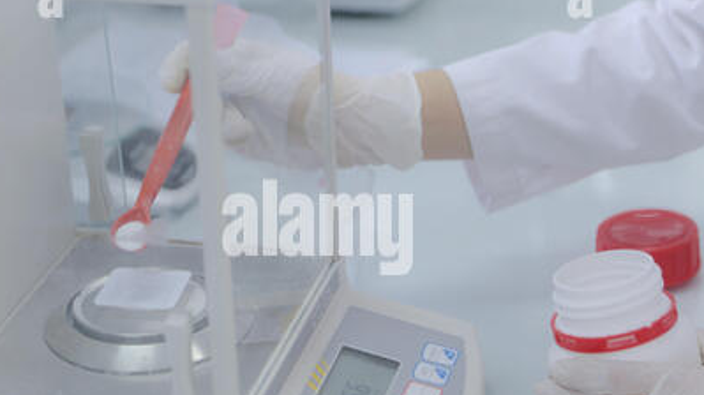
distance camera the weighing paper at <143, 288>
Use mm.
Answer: around 1079mm
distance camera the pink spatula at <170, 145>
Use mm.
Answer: around 1021mm
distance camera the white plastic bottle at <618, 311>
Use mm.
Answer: around 1021mm
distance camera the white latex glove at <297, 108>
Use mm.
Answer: around 1128mm
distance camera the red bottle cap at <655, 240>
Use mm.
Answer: around 1221mm
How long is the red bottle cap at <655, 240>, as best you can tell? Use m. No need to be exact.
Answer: around 0.07m
